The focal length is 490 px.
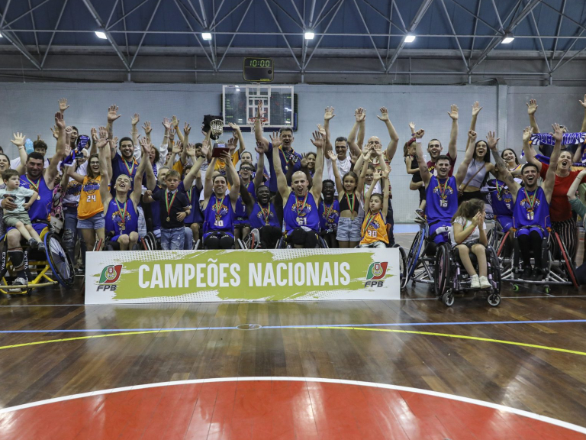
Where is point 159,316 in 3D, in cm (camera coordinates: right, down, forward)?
(-115, 83, 422)

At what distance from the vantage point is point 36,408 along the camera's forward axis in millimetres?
2292

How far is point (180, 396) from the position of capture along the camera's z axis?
8.00ft

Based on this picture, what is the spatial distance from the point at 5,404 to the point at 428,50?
15752 mm

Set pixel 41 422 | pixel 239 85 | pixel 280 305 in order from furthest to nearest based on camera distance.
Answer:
pixel 239 85
pixel 280 305
pixel 41 422

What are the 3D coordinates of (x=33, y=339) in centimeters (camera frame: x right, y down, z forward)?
(-186, 86, 348)

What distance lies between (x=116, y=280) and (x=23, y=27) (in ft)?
41.5

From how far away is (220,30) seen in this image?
14.5 m

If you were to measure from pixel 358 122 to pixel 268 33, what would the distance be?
7.46 meters

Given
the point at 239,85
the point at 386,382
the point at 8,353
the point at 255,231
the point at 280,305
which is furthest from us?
the point at 239,85

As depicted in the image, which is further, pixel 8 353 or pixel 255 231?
pixel 255 231

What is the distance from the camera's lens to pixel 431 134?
624 inches

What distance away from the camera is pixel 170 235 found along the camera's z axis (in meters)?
5.82

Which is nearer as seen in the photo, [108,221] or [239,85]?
[108,221]

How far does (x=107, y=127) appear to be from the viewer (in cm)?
608

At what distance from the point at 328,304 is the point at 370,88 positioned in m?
12.2

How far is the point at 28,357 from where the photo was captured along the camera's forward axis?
3.06m

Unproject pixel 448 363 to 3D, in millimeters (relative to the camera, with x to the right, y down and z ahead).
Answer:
(928, 855, 2957)

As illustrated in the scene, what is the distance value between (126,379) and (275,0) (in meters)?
13.1

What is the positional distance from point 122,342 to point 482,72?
15749 millimetres

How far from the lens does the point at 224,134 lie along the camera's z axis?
1545 cm

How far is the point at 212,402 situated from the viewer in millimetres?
2360

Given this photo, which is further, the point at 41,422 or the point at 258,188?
the point at 258,188
